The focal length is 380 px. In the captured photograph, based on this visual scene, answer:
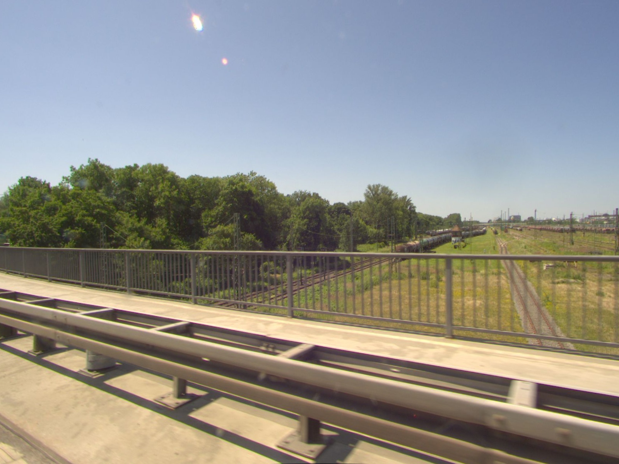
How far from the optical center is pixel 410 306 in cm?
4561

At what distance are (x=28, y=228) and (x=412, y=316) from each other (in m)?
51.6

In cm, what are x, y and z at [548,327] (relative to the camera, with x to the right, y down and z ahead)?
(2339, 895, 3636)

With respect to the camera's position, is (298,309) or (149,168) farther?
(149,168)

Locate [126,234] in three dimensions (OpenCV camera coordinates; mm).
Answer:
(-29885, 513, 62944)

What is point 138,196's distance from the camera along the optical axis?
259 feet

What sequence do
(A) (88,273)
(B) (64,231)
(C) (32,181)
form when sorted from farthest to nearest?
(C) (32,181) → (B) (64,231) → (A) (88,273)

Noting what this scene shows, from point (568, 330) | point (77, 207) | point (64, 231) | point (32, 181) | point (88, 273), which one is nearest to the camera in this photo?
point (88, 273)

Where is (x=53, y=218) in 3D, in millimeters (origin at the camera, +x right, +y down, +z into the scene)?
(-37284, -1872, 56412)

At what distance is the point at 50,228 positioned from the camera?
174 feet

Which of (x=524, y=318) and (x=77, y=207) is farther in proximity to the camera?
(x=77, y=207)

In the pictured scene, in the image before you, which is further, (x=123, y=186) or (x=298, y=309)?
(x=123, y=186)

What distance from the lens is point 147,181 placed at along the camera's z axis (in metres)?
79.7

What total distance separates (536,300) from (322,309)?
29872mm

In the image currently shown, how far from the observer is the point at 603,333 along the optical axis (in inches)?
1282

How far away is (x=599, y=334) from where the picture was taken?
32410 millimetres

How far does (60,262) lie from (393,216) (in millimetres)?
63596

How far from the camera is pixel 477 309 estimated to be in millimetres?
43155

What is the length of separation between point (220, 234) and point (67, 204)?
23.9 metres

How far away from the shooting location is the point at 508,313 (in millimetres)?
41343

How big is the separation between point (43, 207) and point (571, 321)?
231 ft

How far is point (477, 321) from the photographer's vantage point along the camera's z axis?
37304mm

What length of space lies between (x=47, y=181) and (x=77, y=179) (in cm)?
517
